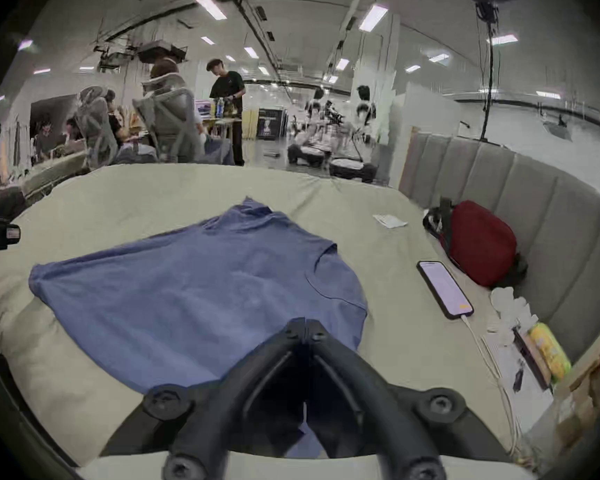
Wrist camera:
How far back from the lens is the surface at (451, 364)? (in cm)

The surface at (451, 364) sits about 19.1 cm away.

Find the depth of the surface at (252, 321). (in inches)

9.5 in from the camera.

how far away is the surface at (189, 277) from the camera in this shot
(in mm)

Depth: 284 mm.

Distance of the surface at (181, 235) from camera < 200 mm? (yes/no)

No

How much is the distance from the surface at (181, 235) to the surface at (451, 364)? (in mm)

Around 536 mm.

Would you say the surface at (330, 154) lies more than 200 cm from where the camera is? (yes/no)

Yes

